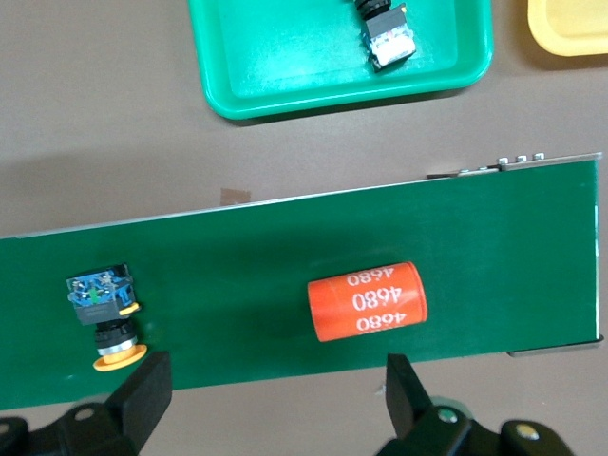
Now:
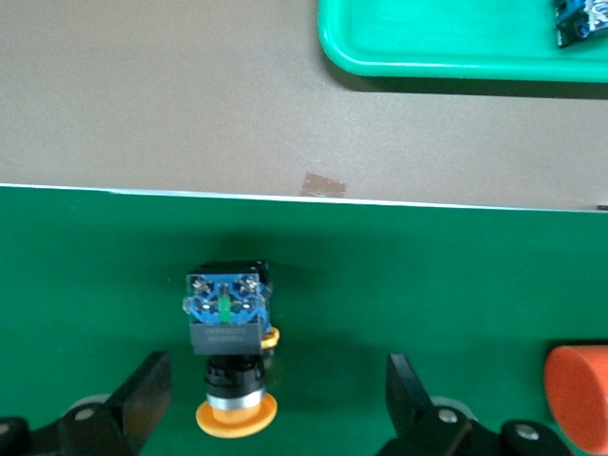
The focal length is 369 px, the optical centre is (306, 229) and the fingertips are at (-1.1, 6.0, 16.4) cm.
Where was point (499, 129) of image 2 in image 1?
[348, 135]
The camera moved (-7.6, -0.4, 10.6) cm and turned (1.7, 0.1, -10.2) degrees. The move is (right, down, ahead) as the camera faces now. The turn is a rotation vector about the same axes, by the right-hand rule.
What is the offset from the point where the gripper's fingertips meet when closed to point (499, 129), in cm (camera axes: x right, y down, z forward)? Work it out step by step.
Match in image 1: (348, 135)
Lens distortion: small
Corrected for the turn = (348, 135) rotated by (-1.7, -0.1, 10.2) degrees = (362, 155)
Shift in x = 362 − 499 = -137 px
Pixels from centre = 362 − 306 = 56 px
Depth = (focal length × move right − pixels from centre × move ahead) ÷ shift = (369 × (-7.6) − 56 × 10.6) ÷ (-137) = (-2804.4 − 593.6) ÷ (-137) = -3398 ÷ (-137) = 24.8 cm
Right of the camera = (x − centre x) × depth ÷ focal length = (499 − 306) × 24.8 ÷ 369 = 13.0 cm
Down from the camera = (y − centre y) × depth ÷ focal length = (129 − 229) × 24.8 ÷ 369 = -6.7 cm
From the fingertips = (right, down, depth) − fingertips = (13.0, -6.7, 24.8) − (-1.1, 6.0, 16.4) = (14.1, -12.7, 8.4) cm
Between the fingers? no
